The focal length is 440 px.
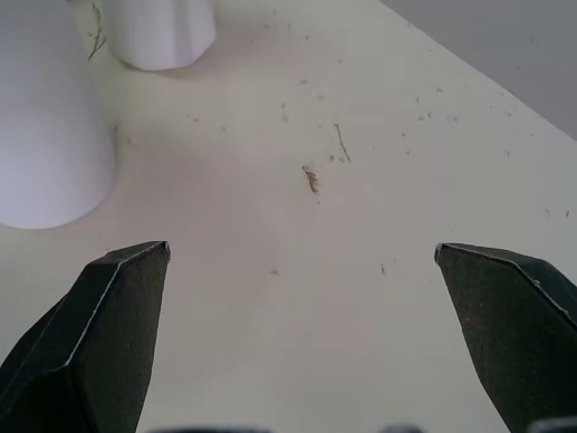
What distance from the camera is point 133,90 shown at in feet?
0.95

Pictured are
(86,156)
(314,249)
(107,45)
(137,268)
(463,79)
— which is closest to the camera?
(137,268)

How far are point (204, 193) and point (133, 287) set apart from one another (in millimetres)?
183

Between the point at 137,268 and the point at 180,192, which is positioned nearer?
the point at 137,268

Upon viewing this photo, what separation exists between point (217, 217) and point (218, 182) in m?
0.02

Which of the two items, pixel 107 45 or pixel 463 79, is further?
pixel 463 79

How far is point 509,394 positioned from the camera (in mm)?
79

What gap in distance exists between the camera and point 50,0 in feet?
0.54

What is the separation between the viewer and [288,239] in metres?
0.25

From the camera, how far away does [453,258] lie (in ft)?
0.33

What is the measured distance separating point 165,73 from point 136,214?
11.5 cm

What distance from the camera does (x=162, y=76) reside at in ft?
0.98

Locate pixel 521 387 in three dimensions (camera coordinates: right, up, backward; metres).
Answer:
(0.039, -0.029, -0.076)

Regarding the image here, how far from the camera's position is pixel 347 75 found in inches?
13.17

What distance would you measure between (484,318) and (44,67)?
170 mm

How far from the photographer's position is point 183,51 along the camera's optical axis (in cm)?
28.8

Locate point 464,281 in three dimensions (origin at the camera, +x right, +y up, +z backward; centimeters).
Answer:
(3.7, -1.4, -9.5)

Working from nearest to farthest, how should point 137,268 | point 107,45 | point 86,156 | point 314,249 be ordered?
point 137,268, point 86,156, point 314,249, point 107,45

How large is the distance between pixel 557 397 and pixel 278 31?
0.33 meters

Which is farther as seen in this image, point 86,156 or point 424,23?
point 424,23

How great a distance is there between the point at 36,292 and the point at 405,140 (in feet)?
0.81

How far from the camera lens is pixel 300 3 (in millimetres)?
367

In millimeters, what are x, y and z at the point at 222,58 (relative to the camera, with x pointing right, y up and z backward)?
(-48, 116, -319)
